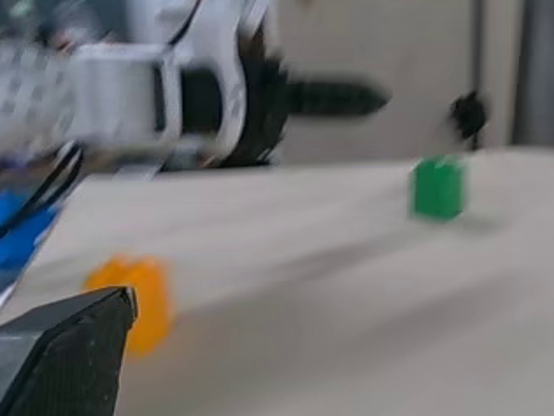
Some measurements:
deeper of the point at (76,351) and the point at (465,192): The point at (465,192).
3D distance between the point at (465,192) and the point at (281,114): 0.214 m.
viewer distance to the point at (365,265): 0.442 m.
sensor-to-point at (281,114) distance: 0.442 m.
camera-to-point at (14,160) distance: 0.385 m.
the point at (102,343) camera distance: 0.092 m.
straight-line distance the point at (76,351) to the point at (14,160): 0.326 m.
